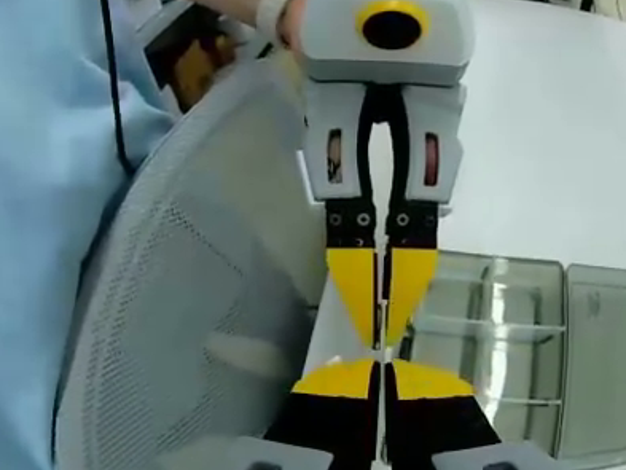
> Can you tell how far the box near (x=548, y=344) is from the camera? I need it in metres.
0.20 metres
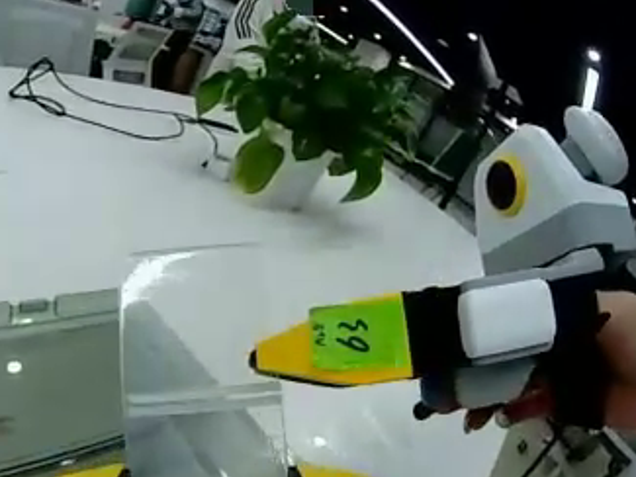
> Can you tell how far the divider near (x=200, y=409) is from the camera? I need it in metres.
0.12 metres
